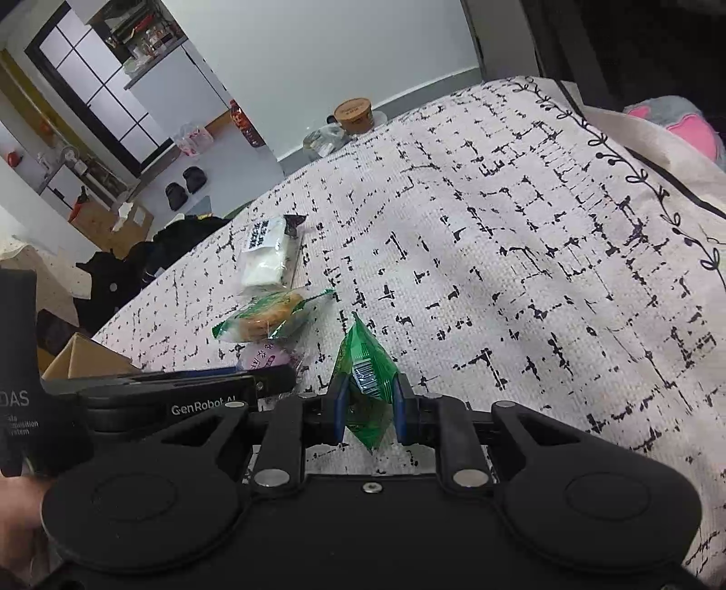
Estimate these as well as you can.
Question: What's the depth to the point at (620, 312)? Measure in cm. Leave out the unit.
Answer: 15.3

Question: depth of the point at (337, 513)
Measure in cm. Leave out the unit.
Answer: 4.8

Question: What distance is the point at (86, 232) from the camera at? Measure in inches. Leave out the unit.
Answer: 52.9

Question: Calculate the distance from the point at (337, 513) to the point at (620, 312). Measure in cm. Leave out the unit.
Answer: 18.2

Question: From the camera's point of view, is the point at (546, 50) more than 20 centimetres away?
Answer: yes

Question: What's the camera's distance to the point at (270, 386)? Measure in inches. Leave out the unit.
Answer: 7.1

